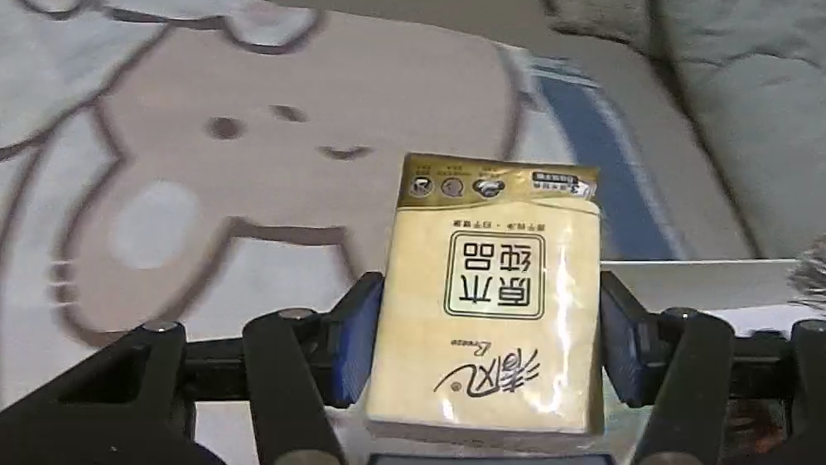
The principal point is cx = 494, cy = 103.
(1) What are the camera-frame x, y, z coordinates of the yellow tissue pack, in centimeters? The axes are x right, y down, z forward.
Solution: 0.0, 3.0, 13.5
